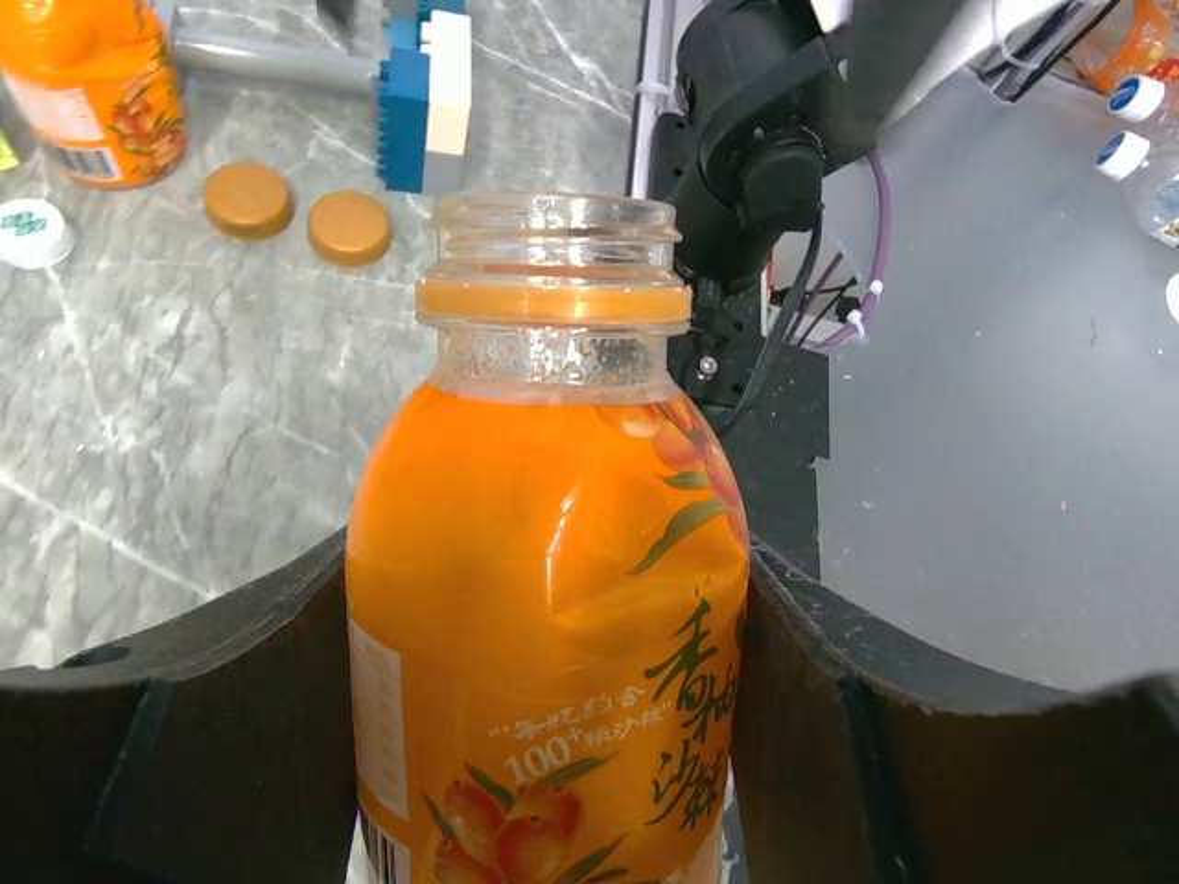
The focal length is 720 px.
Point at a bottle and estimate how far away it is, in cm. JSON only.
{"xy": [546, 575], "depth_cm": 8.8}
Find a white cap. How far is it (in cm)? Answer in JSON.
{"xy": [34, 231], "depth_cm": 31.8}
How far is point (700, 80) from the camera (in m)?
0.302
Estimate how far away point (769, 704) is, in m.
0.032
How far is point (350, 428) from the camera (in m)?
0.330
